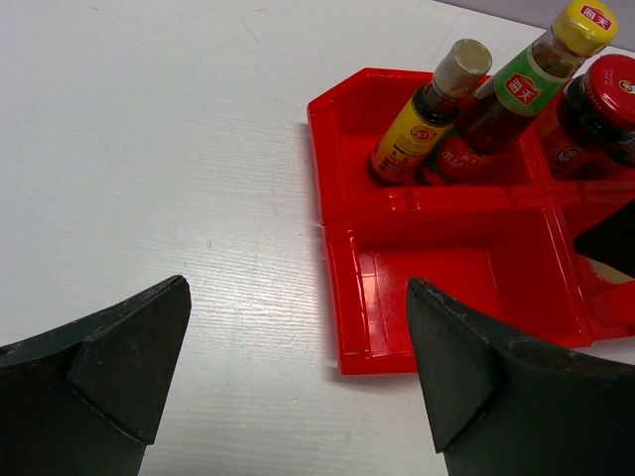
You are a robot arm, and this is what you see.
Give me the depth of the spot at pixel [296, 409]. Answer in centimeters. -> 29.9 centimeters
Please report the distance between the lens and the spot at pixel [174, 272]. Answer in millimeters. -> 313 millimeters
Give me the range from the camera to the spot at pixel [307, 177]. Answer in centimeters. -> 36.3 centimeters
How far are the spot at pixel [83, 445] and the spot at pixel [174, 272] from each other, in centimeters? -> 24.1 centimeters
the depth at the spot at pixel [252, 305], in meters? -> 0.317 meters
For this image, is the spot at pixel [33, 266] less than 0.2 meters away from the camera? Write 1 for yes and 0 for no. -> 0
